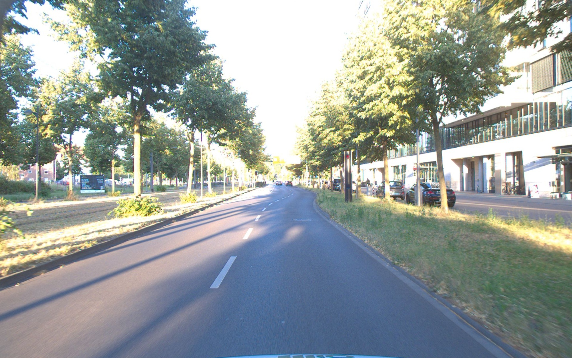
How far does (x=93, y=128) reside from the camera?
40849 millimetres

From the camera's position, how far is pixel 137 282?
758 cm

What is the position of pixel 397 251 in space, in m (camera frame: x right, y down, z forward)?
(2.16, 1.46, 9.74)

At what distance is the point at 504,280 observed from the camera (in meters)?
6.39

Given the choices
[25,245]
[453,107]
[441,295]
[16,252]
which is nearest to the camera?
[441,295]

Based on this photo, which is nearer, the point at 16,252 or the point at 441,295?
the point at 441,295

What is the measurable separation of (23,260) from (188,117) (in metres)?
19.2

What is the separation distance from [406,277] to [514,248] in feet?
10.4

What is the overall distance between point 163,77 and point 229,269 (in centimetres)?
1029

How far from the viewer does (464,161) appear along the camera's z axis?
53971 millimetres

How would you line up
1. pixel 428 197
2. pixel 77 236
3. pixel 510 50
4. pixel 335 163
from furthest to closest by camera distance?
pixel 335 163, pixel 428 197, pixel 77 236, pixel 510 50

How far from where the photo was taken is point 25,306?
6066 mm

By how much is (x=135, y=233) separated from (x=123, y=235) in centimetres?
76

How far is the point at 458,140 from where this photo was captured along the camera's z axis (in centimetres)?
5274

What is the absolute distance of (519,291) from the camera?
5.96 metres

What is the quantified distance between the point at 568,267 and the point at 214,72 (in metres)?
24.7

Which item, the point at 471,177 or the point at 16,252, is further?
the point at 471,177

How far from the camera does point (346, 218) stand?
1687 cm

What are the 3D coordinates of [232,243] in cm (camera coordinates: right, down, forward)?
(-150, 165, 1237)

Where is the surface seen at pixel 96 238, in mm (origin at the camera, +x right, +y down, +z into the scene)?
(-4689, 1441, 11634)

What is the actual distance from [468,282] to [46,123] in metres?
35.9

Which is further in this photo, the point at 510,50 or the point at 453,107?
the point at 453,107

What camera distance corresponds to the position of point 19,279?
729cm
